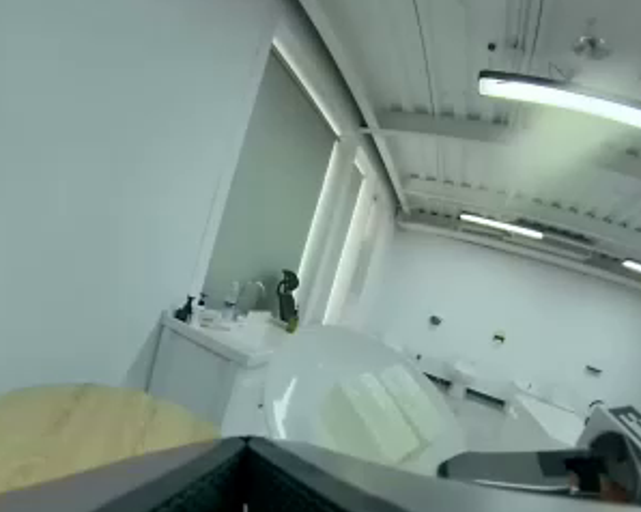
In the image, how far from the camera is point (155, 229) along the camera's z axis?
121.0cm

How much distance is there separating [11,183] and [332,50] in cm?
207.5

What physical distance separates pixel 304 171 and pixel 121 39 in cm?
178.1

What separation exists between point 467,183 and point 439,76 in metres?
2.113

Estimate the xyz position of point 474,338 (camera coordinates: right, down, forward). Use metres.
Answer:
(2.378, 1.213, 4.834)

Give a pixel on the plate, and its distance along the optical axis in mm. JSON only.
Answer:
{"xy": [368, 392], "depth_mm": 202}

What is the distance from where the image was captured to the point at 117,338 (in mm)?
1109

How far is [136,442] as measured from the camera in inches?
20.76

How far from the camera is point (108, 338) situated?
1.070 metres

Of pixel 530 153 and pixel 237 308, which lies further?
pixel 530 153

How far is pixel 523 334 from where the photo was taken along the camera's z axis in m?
4.641

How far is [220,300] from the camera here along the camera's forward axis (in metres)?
1.899

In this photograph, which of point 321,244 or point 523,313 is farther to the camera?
point 523,313

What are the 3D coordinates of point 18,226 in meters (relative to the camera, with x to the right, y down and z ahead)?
(-0.875, -0.108, 0.701)

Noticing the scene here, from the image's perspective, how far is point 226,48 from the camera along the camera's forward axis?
53.43 inches

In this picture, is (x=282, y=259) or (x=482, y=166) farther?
(x=482, y=166)

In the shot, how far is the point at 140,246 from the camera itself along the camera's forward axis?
3.780ft

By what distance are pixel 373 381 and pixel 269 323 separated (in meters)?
1.887
